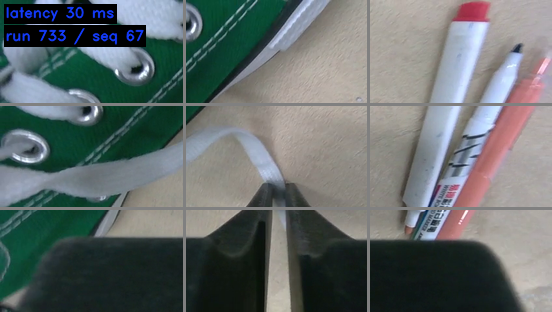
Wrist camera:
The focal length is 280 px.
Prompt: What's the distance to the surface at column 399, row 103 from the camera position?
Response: 12.9 cm

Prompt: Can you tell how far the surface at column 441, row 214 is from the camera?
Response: 14.2 cm

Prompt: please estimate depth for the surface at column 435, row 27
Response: 11.5 cm

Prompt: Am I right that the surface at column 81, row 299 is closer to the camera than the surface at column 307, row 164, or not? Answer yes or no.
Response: yes

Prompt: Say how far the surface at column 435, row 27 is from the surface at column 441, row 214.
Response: 8.8 cm

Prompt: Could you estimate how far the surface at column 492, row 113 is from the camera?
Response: 12.1 cm

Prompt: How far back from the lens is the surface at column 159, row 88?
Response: 8.2 cm

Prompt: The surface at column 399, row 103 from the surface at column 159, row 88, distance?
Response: 10.2 cm

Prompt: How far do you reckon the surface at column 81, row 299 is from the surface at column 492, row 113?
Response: 14.9 cm

